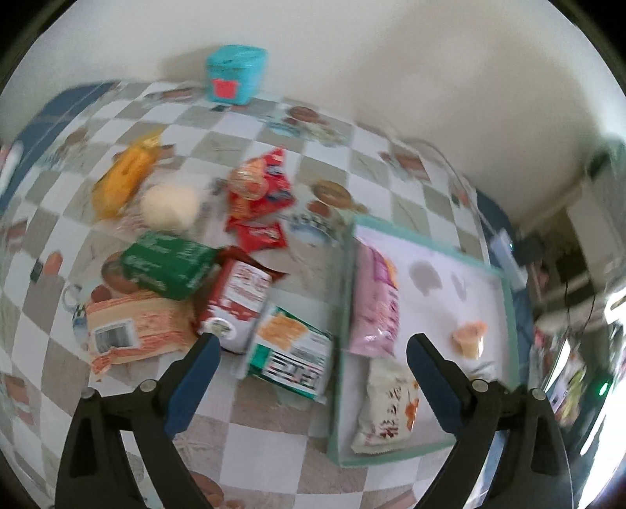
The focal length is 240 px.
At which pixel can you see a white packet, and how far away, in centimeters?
(387, 407), 17.5 centimeters

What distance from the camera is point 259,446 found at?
153 mm

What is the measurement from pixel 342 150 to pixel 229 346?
30.2 centimetres

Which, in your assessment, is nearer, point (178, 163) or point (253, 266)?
point (253, 266)

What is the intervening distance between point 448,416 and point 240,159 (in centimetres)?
30.1

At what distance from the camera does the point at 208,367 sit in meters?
0.09

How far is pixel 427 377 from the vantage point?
83 mm

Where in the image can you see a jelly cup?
(470, 338)

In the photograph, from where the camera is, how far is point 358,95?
330 mm

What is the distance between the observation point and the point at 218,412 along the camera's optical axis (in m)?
0.15

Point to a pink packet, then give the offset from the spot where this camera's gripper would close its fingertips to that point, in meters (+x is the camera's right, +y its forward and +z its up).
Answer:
(373, 301), offset (0.050, 0.056, 0.009)

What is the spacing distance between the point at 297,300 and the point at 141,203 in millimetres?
168

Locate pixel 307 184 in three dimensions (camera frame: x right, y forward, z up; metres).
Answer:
(-0.005, 0.273, 0.100)

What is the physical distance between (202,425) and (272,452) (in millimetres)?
61

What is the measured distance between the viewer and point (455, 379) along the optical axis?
0.226 ft

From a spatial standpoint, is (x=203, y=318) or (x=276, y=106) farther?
(x=276, y=106)

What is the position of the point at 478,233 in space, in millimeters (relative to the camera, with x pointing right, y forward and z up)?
(305, 360, 64)

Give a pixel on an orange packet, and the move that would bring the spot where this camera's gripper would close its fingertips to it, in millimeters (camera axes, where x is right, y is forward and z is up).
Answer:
[128,324], offset (-128, -2, -4)

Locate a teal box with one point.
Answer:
[235, 72]

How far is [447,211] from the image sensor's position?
1.144ft

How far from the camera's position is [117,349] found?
12.0cm

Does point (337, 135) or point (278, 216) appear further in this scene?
point (337, 135)

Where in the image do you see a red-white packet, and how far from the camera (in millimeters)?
(238,298), 171 millimeters
